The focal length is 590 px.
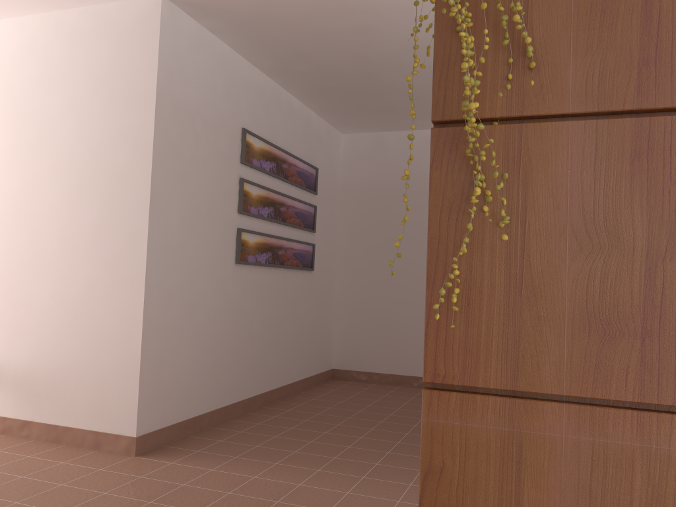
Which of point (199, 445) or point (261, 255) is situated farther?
point (261, 255)

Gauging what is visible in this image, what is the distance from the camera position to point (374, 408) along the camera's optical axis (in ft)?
14.8

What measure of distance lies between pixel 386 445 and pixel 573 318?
2868 mm

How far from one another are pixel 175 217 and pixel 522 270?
282 centimetres

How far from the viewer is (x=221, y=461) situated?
3.05 m

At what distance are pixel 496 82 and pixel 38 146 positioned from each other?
3.28 m

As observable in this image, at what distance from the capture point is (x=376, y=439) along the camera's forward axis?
3.61 metres

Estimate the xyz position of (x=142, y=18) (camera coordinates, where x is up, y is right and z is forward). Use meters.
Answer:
(1.31, -1.08, 3.25)

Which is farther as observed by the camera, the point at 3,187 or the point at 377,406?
the point at 377,406

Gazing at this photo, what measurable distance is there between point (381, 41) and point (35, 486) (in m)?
3.09

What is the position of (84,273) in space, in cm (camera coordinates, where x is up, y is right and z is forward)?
(-11, -142, 328)

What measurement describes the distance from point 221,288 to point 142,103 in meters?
1.27

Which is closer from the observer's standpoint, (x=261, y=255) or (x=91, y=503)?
(x=91, y=503)

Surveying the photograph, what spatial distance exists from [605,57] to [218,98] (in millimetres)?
3254

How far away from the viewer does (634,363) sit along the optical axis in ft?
2.59

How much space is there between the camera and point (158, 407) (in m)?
3.26

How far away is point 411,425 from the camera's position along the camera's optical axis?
4.03 metres

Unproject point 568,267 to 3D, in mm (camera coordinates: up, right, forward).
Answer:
(-19, 325, 825)

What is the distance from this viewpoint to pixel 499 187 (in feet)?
2.71

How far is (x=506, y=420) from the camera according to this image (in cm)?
84

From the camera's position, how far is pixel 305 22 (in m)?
3.48

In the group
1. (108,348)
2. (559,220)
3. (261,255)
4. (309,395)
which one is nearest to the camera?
(559,220)

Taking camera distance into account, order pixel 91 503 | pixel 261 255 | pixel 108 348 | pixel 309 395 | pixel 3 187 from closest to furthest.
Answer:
pixel 91 503
pixel 108 348
pixel 3 187
pixel 261 255
pixel 309 395
